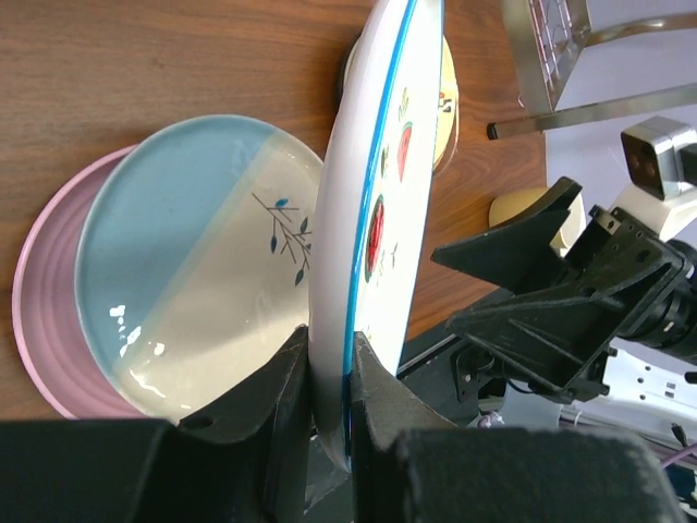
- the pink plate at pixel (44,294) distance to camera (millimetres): 226
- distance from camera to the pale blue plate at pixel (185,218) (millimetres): 257
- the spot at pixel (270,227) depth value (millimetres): 302
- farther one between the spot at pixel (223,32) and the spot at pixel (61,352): spot at pixel (223,32)
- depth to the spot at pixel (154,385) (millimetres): 247
